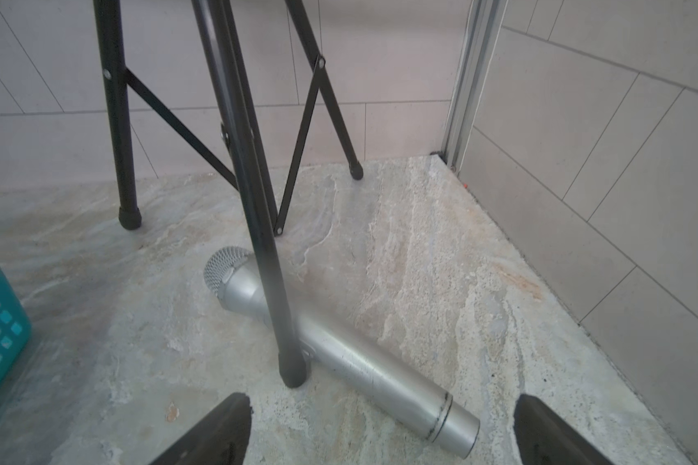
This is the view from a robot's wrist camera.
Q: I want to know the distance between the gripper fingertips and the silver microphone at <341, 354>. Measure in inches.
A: Distance is 4.0 inches.
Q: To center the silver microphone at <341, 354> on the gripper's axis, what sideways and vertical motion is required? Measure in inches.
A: Go 1.2 inches to the left and 2.3 inches down.
